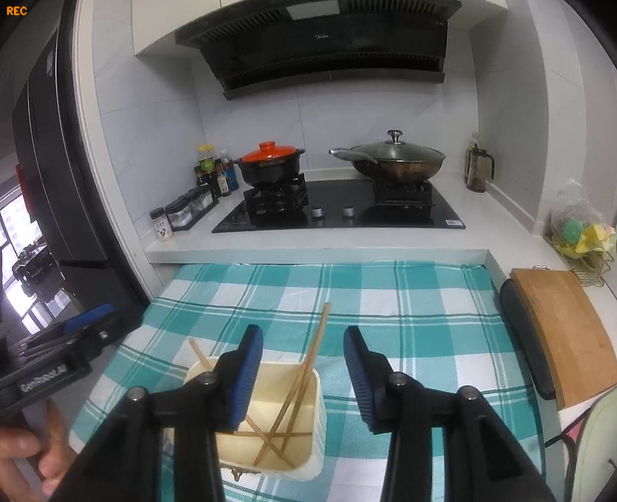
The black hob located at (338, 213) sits 0.724m from the camera.
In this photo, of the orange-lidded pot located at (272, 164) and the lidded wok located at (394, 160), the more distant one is the orange-lidded pot.
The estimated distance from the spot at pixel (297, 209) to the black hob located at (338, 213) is 0.142m.
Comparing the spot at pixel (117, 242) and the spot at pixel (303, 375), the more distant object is the spot at pixel (117, 242).
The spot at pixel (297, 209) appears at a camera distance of 0.788m.
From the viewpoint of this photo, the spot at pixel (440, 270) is 0.529m away.
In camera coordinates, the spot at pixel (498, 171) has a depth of 0.697m.
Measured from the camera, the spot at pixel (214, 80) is 0.887m away.
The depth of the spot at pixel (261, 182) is 0.791m.
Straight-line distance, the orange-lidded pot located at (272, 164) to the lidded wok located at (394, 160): 0.374m.
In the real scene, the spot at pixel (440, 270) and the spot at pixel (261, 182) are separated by 0.604m, point to point.
